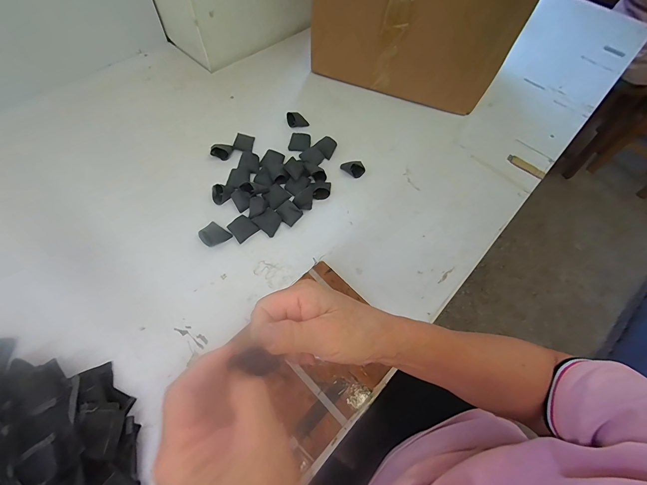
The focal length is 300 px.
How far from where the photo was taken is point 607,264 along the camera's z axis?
1420mm

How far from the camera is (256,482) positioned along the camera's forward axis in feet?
0.518

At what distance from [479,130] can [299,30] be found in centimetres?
53.5

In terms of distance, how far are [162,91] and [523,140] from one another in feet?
2.582

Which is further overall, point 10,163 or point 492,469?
point 10,163

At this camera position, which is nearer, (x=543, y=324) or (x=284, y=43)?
(x=284, y=43)

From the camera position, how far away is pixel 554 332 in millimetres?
1174

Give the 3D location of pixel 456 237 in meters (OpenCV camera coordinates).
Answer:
(0.231, -0.009, 0.525)

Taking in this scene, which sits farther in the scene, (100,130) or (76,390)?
(100,130)

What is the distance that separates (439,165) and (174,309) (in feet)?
1.774

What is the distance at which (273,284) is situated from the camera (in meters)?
0.464

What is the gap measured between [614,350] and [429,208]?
3.894 feet

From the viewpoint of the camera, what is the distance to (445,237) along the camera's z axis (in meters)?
0.524

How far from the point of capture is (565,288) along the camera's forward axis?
1263 mm

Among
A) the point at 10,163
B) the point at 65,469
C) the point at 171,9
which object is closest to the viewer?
the point at 65,469

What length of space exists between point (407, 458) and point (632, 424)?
0.224 meters

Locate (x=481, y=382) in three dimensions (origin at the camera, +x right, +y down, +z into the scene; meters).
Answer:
(0.141, 0.126, 0.271)

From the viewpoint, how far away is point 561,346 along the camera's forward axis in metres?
1.154

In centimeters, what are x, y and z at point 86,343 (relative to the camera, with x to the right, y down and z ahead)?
(-31.9, 13.6, 40.7)

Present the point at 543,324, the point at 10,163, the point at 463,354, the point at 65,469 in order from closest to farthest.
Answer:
the point at 463,354
the point at 65,469
the point at 10,163
the point at 543,324

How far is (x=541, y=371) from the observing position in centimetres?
27.6

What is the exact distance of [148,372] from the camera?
0.395m

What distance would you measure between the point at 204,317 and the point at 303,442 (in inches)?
8.26
